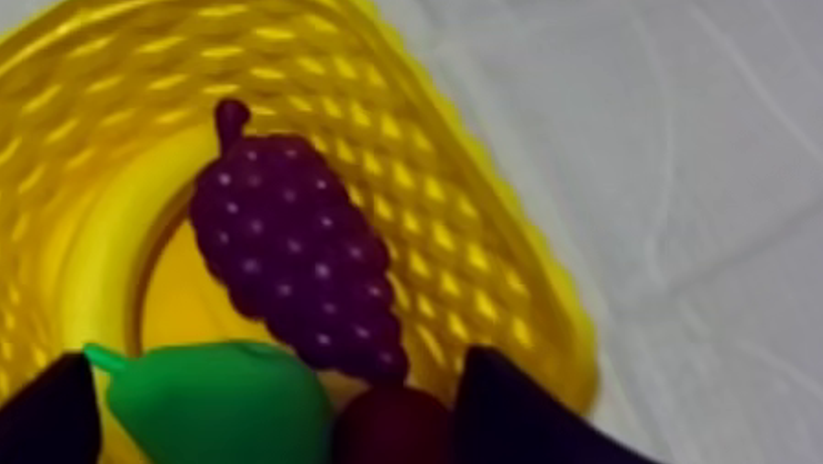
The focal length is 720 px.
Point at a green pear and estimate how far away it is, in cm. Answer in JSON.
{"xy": [219, 406], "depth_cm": 23.1}
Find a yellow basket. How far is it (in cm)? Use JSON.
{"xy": [253, 30], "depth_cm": 27.3}
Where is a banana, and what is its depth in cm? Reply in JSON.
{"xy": [138, 202], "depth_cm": 27.6}
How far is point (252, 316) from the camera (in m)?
0.276
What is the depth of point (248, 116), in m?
0.299
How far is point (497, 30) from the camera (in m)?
0.360
